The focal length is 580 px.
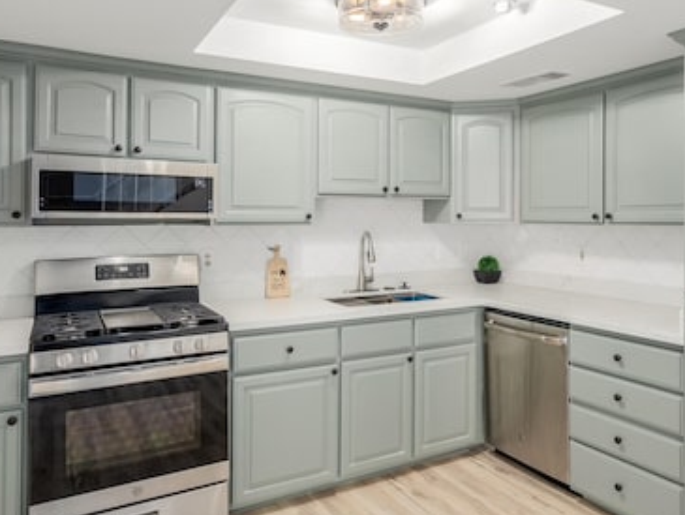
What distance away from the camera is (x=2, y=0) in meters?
2.07

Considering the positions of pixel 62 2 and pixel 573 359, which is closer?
pixel 62 2

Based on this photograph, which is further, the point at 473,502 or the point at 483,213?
the point at 483,213

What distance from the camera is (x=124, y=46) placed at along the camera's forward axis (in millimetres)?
2581

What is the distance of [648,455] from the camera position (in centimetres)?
261

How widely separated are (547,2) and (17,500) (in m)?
2.99

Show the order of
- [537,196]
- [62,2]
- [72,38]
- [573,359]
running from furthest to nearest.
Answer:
[537,196], [573,359], [72,38], [62,2]

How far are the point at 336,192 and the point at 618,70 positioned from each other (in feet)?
5.46

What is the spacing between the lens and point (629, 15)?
213 centimetres

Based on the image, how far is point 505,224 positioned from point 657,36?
1.93m

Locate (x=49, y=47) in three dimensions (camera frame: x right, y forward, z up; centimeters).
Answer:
(-133, 262, 96)

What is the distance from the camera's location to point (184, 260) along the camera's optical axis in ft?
10.4

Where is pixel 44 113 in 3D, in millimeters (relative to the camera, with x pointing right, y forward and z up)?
(-1348, 2642, 656)

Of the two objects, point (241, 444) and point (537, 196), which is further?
point (537, 196)

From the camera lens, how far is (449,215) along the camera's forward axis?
3.82 meters

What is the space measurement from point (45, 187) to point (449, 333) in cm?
219

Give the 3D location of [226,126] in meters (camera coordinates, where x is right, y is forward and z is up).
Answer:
(-0.61, 3.03, 0.69)

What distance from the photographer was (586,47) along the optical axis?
2.54m

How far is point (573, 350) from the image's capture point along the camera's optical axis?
9.62 ft

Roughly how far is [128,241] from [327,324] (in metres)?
1.13

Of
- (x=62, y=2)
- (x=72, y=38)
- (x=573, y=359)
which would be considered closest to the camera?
(x=62, y=2)

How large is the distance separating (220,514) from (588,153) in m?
2.64

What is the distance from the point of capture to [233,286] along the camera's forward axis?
3.41 meters
